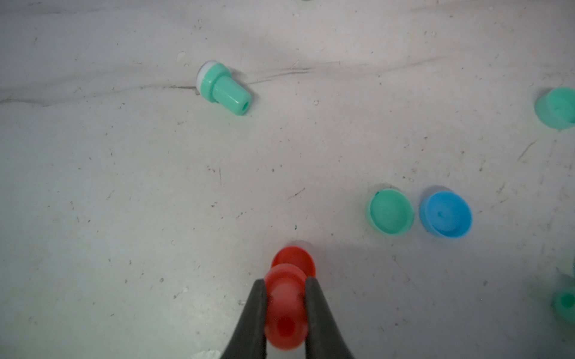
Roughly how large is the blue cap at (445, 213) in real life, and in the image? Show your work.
Actual span: about 2.6 cm
Edge pixels: (443, 236), (448, 191)
Span in pixels = sqrt((448 - 443)^2 + (236 - 191)^2) = 45 px
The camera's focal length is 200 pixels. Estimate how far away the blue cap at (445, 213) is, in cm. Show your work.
Distance from the camera = focal length * actual span / span in pixels = 200 * 2.6 / 45 = 11.6 cm
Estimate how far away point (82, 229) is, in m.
0.141
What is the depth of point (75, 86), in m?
0.173
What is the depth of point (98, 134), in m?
0.160
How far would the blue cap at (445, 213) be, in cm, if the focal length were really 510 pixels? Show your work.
Distance from the camera = focal length * actual span / span in pixels = 510 * 2.6 / 45 = 29.5 cm
